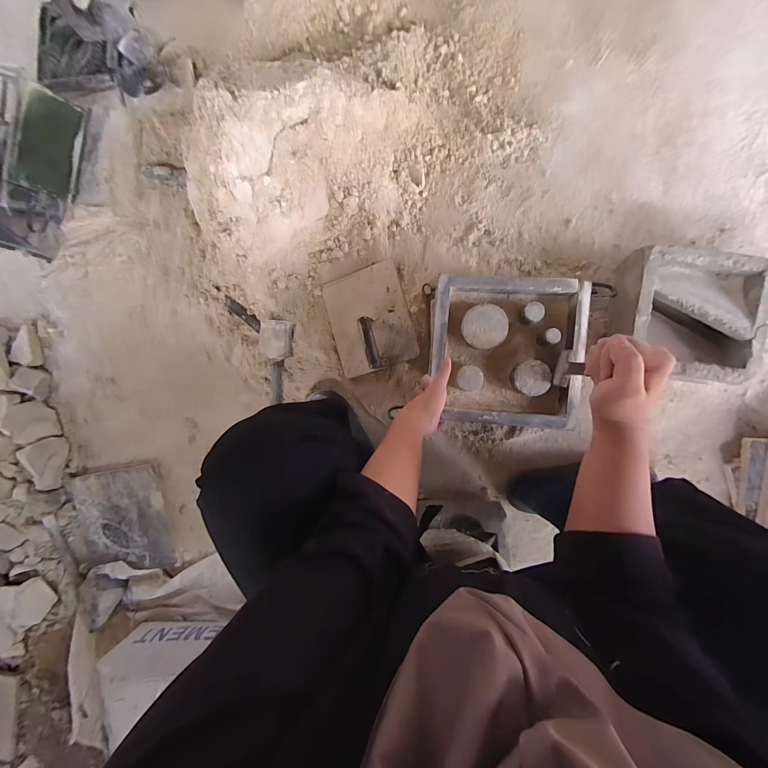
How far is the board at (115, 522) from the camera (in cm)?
80.4
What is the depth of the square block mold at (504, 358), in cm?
55.8
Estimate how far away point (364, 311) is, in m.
0.63
